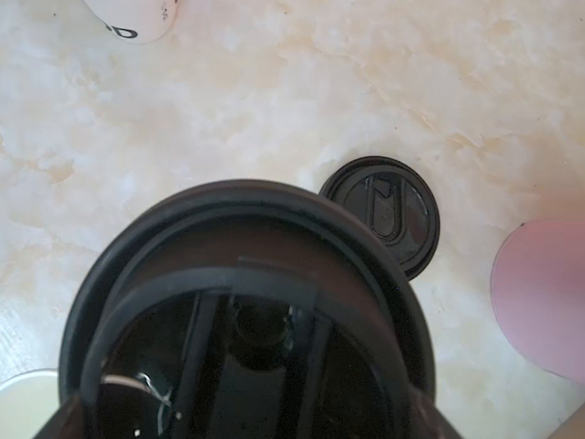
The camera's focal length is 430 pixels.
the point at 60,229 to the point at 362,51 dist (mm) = 275
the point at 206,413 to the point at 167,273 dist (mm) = 27
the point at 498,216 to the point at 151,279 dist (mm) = 336
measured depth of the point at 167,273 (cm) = 8
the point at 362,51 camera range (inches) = 14
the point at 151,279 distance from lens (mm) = 81
